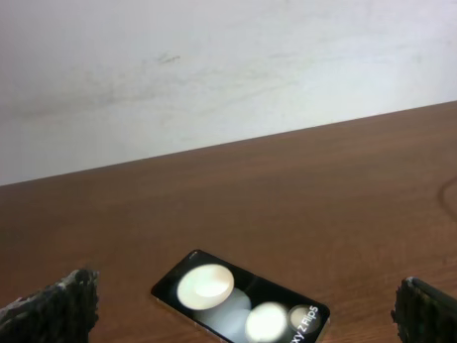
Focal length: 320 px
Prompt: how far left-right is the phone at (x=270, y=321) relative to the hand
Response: 1.6 cm to the right

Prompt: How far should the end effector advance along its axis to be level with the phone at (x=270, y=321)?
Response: 12.3 cm

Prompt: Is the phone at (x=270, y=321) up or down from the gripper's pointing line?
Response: down

